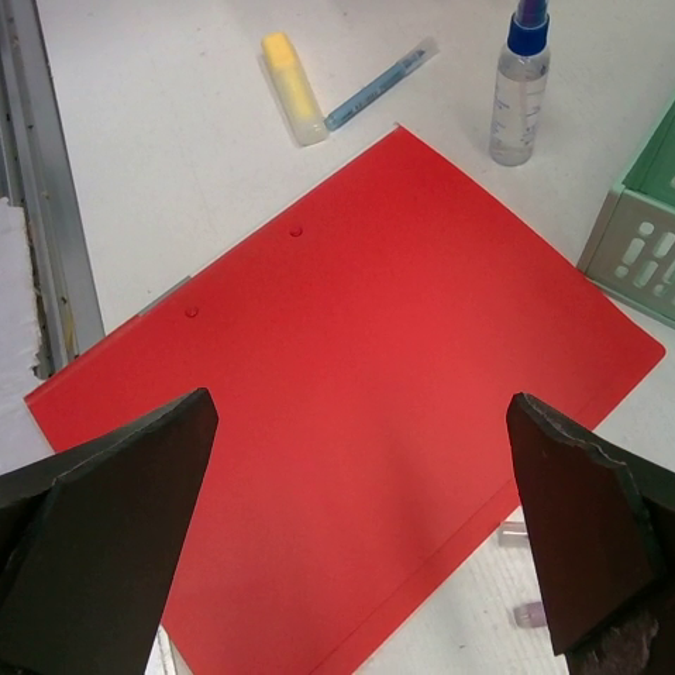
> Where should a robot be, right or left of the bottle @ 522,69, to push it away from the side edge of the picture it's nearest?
Right
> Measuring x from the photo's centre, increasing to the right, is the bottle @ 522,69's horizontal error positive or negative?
Positive
